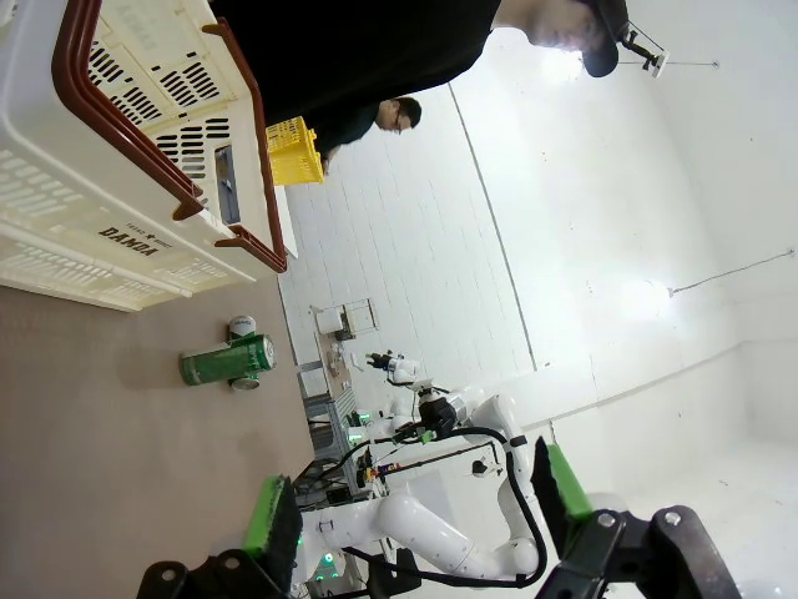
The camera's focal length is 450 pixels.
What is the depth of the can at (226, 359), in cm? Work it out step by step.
Real size ≈ 5.0 cm
Endpoints: (223, 344), (232, 379)
Size in pixels = √((232 − 223)² + (379 − 344)²) = 36 px
Distance = focal length × real size ÷ size in pixels = 450 × 5.0 ÷ 36 = 62.5 cm
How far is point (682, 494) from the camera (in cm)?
351.0
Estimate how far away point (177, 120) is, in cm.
50.3
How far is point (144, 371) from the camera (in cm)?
47.9
